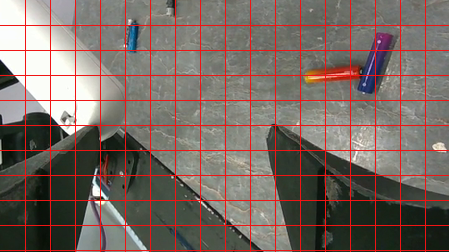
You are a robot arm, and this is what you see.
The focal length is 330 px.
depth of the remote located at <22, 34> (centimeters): 14.7
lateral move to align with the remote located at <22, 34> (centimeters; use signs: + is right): -7.2
